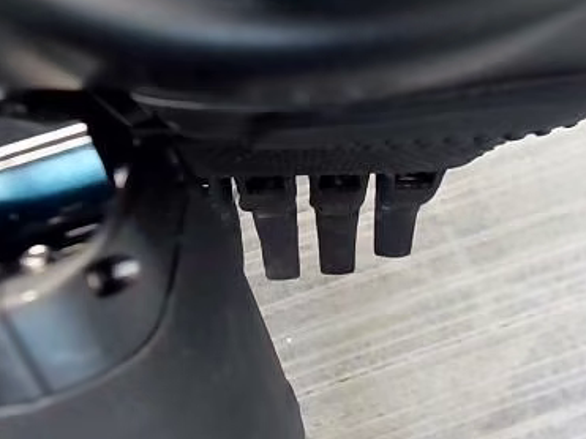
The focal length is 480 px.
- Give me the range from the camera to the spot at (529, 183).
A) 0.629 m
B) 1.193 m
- A)
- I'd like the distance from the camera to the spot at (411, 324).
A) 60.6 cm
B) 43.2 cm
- A)
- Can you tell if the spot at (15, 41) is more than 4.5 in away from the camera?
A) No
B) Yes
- A)
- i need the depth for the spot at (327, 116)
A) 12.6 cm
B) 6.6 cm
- B)
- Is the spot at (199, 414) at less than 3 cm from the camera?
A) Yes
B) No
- B)
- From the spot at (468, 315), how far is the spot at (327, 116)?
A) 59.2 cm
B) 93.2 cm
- A)
